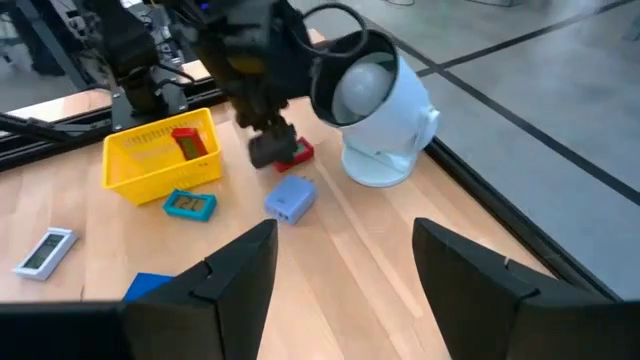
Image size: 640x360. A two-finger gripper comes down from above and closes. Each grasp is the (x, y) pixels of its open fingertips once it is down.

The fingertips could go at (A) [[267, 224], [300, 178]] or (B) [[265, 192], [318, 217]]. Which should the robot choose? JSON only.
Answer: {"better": "B", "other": "blocked"}

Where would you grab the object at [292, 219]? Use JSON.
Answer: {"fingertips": [[266, 189], [319, 218]]}

